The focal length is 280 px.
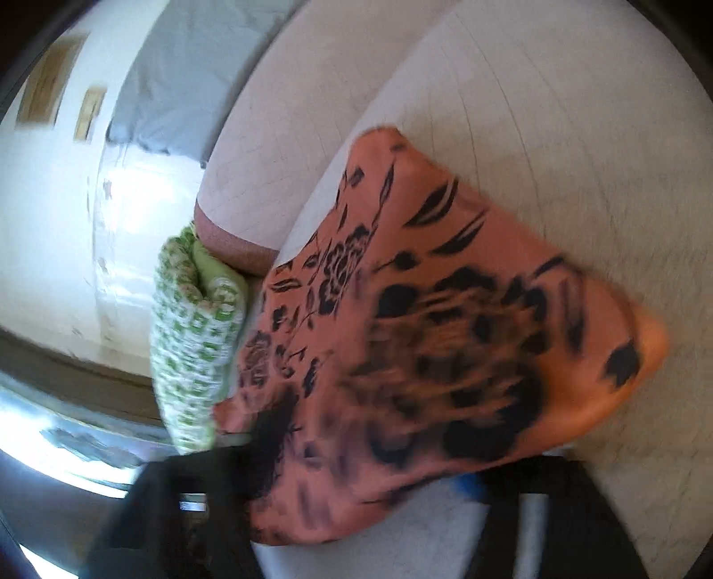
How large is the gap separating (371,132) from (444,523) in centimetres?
24.5

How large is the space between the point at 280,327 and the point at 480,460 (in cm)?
21.3

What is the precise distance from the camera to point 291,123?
0.352m

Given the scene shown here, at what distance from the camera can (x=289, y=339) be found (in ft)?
0.740

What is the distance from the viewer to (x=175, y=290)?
440 mm

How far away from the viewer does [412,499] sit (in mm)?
118

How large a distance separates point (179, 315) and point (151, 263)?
0.520 meters

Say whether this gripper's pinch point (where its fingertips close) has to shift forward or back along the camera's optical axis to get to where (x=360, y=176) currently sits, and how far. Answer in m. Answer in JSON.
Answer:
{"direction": "forward", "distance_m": 0.048}

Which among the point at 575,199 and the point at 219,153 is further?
the point at 219,153

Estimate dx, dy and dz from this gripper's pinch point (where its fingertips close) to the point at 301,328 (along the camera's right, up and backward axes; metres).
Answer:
(-0.049, 0.023, -0.084)

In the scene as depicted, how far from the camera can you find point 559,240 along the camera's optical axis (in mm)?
91

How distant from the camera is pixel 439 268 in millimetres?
101

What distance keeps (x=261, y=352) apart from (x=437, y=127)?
0.883 feet

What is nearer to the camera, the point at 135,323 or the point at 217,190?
the point at 217,190

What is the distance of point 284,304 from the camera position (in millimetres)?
249

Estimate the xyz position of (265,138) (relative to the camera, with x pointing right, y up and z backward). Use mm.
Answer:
(-160, 288, -367)

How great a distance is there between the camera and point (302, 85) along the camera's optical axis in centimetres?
31.6

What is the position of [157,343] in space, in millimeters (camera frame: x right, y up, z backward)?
(-454, -69, -481)

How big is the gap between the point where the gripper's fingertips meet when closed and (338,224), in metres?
0.132

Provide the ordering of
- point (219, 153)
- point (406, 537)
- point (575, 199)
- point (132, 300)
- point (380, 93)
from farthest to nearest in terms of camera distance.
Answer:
point (132, 300)
point (219, 153)
point (380, 93)
point (406, 537)
point (575, 199)

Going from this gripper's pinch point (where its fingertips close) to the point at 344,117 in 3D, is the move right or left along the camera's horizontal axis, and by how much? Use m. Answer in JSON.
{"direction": "left", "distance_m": 0.028}

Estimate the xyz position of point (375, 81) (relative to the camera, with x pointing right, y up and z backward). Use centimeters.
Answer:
(2.2, 35.7, -31.2)

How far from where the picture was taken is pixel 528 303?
7.3 cm

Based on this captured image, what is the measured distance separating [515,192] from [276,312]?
0.734 ft

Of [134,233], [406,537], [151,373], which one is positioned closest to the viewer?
[406,537]

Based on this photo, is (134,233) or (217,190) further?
(134,233)

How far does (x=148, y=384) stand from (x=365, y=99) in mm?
1312
